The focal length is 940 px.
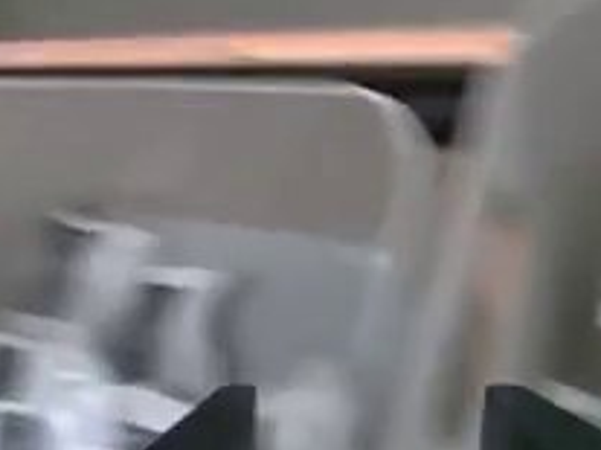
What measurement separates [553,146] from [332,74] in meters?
0.11

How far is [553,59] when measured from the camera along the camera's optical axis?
7.84 inches

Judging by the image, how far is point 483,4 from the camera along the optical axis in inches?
53.66

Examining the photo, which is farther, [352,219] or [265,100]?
[352,219]

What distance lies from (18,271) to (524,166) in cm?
20.4

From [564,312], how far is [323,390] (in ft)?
0.23

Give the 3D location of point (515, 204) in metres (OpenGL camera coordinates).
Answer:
(0.046, 0.004, -0.202)

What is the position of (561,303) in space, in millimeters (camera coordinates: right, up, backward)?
(62, -19, -226)

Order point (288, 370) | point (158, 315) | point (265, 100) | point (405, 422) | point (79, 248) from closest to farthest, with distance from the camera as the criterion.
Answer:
point (405, 422), point (265, 100), point (288, 370), point (158, 315), point (79, 248)

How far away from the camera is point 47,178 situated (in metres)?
0.33

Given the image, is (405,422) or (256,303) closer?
(405,422)

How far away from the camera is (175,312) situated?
0.31 metres

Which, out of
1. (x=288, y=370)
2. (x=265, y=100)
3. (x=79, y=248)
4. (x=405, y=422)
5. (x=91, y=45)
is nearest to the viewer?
(x=405, y=422)

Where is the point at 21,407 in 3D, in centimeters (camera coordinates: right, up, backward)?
(-8.5, -5.6, -28.6)

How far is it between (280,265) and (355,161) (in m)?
0.07

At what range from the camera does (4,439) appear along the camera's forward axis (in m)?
0.28

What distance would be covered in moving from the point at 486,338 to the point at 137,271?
0.15 metres

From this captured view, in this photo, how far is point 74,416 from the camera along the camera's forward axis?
278 mm

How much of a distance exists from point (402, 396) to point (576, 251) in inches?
2.95

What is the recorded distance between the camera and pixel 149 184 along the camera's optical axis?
31.2 centimetres

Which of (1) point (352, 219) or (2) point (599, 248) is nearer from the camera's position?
(2) point (599, 248)

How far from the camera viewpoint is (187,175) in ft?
0.97

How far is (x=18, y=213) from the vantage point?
0.34m
